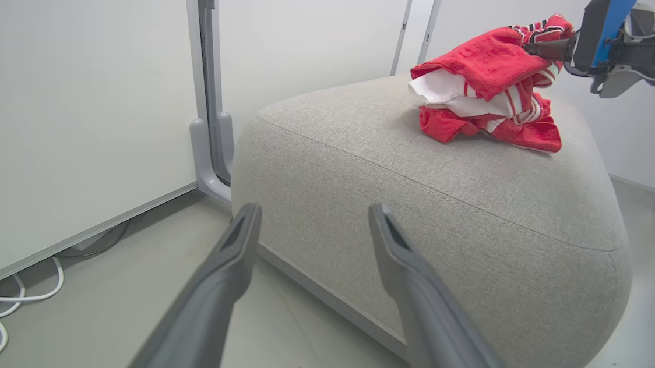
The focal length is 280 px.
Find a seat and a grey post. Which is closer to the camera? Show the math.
Seat: at (418, 183), depth ≈ 32.6 cm
Grey post: at (211, 107), depth ≈ 71.0 cm
Comparison: 32.6 < 71.0
Closer to the camera: seat
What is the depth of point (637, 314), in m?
0.619
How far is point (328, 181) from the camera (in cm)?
37.7
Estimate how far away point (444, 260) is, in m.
0.307
